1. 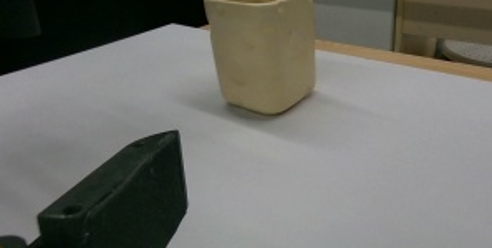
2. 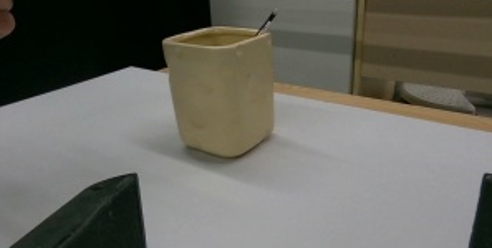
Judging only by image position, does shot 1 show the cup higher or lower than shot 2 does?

higher

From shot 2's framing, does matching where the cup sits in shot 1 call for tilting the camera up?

no

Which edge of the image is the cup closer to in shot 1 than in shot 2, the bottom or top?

top

